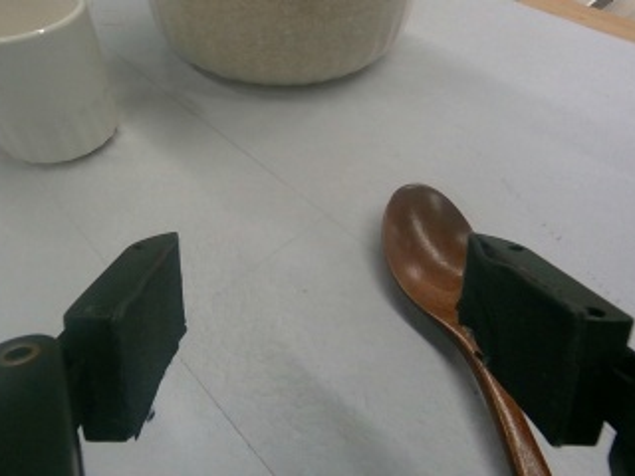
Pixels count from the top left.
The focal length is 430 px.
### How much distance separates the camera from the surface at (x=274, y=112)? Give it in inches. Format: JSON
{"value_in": 10.1}

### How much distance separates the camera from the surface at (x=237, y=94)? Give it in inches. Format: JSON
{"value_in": 10.4}

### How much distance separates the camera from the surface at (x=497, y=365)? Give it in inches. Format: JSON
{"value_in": 3.5}

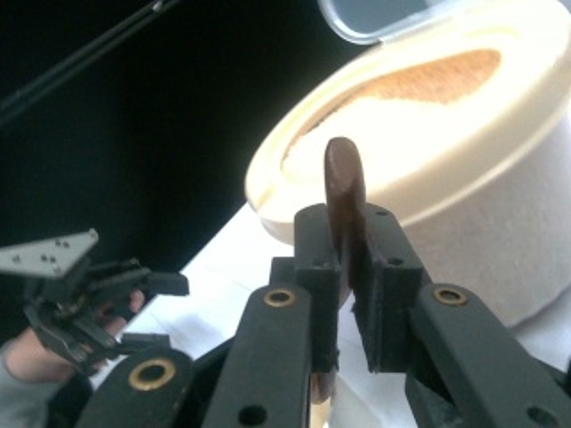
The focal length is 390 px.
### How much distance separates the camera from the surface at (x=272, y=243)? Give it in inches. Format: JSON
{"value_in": 19.7}

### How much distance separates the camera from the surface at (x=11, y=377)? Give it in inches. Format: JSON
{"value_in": 15.5}

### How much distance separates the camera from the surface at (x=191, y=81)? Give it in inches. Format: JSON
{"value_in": 47.3}

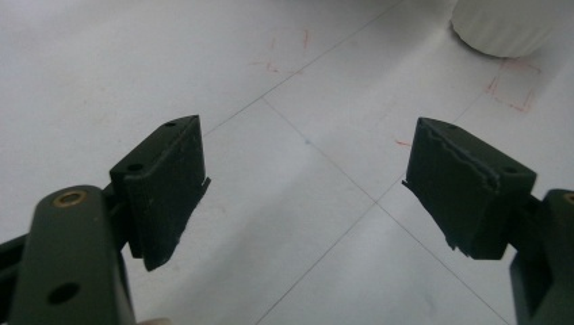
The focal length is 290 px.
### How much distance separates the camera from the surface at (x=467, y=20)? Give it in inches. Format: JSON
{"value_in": 7.6}

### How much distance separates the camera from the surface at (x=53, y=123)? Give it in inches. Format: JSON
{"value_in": 6.6}

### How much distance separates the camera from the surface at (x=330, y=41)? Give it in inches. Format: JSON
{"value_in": 8.2}

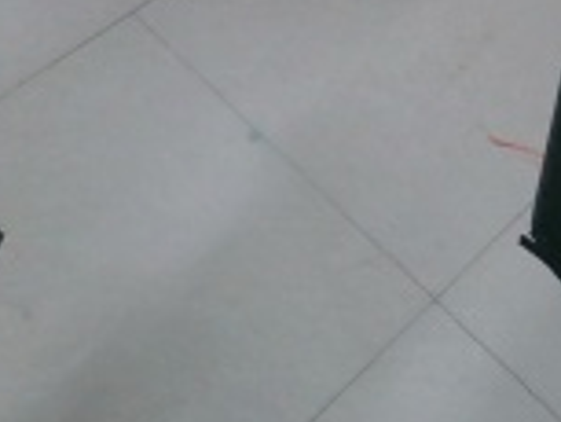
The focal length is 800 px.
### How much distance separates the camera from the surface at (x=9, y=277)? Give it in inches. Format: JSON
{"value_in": 5.9}

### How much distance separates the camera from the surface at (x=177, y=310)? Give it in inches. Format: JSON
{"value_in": 5.9}

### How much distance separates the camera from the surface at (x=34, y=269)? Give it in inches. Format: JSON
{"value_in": 5.9}

